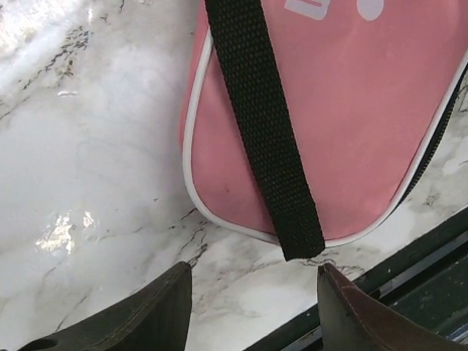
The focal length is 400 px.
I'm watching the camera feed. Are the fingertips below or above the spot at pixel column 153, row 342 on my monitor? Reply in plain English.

In the image, the fingertips are above the spot at pixel column 153, row 342.

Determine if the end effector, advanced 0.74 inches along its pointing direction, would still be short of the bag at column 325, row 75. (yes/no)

yes

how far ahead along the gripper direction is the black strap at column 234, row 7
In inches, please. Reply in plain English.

Something like 2.1 inches.

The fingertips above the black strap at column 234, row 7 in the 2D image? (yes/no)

No.

